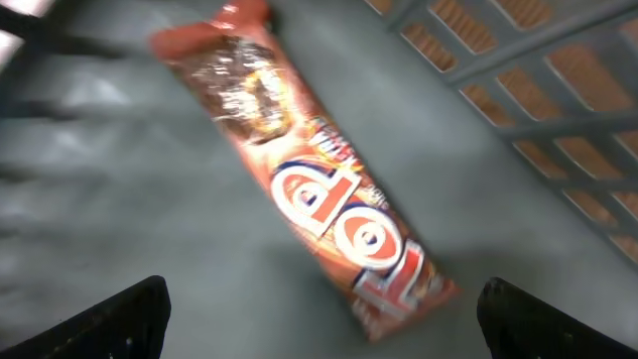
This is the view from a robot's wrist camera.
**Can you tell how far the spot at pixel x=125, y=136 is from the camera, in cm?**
approx. 15.2 centimeters

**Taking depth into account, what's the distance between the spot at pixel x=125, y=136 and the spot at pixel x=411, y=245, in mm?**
approx. 143 millimeters

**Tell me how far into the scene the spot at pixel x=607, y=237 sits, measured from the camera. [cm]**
approx. 15.9 centimeters

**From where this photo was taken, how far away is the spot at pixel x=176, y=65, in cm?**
approx. 13.7 centimeters

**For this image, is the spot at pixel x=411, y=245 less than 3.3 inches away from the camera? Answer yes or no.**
no

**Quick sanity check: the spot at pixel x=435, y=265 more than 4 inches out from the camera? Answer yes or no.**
yes

